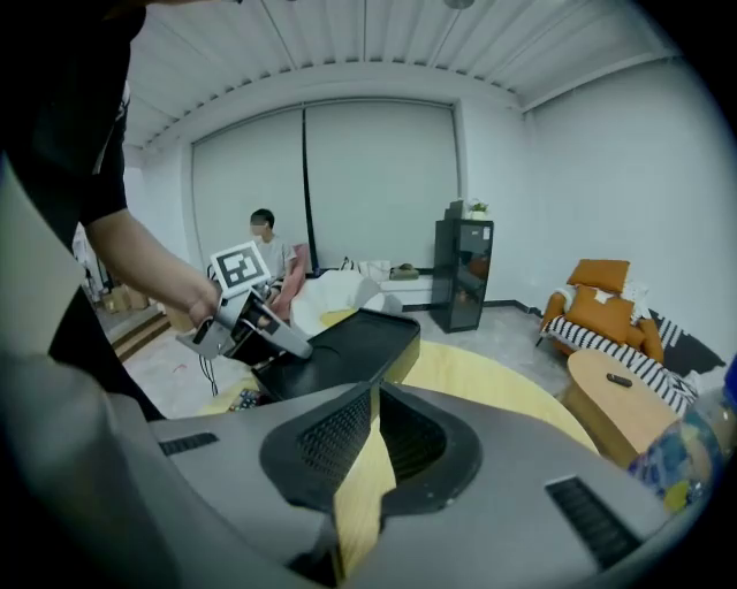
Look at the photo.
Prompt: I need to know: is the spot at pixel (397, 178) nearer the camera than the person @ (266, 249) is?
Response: No.

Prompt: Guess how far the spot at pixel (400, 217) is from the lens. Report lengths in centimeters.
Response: 185.5 cm.

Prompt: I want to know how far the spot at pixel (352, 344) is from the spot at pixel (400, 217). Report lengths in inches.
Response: 74.1 in.

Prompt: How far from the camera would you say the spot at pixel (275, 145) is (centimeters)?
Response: 150.5 cm.

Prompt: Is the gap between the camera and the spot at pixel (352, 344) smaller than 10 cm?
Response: No.

